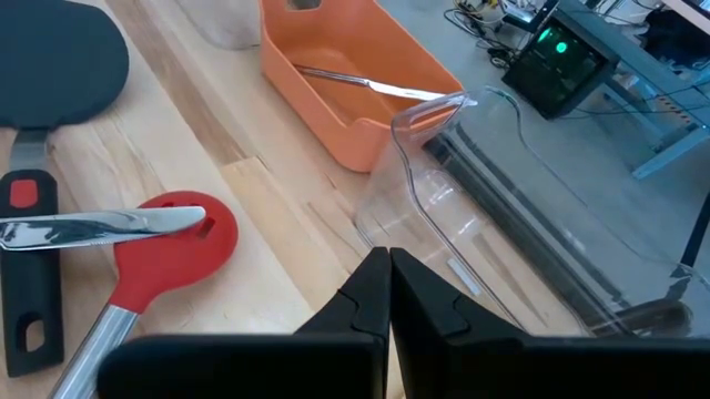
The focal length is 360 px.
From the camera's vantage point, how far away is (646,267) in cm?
36.6

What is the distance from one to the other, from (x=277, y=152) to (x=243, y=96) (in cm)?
7.5

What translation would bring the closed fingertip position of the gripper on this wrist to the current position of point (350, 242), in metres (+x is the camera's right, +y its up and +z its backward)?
(-0.015, -0.016, -0.202)

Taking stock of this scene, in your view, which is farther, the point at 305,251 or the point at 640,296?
the point at 640,296

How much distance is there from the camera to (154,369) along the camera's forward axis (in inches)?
1.40

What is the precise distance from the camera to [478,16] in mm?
3049

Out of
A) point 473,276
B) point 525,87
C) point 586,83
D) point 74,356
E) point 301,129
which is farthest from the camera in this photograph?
point 525,87

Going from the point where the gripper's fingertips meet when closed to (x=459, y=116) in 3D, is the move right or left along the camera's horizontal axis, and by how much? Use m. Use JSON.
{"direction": "right", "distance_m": 0.096}

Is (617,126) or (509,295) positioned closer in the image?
(509,295)

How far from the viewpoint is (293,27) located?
1.309 ft

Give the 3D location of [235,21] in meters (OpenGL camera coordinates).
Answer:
(-0.141, 0.213, -0.426)

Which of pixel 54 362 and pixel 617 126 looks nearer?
pixel 54 362

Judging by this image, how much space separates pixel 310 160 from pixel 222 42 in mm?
176

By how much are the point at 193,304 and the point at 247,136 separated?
16.1 cm

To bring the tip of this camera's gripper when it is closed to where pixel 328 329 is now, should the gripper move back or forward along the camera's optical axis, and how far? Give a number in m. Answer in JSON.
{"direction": "back", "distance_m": 0.050}

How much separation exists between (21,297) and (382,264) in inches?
8.33

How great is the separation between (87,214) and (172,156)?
0.10m

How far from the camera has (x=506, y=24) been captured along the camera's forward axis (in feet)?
10.18

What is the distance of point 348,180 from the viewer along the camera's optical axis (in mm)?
351

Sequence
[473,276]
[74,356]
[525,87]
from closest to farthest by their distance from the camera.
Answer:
1. [74,356]
2. [473,276]
3. [525,87]

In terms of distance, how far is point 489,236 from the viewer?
377 millimetres

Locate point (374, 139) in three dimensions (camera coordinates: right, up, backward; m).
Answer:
(0.016, 0.052, -0.304)

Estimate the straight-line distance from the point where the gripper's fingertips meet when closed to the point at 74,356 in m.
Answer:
0.17

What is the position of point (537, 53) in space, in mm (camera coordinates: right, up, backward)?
(1233, 1000, -2435)

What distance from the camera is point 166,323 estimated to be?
227mm

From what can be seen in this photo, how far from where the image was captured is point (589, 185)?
218.7cm

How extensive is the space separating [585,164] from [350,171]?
8.043 ft
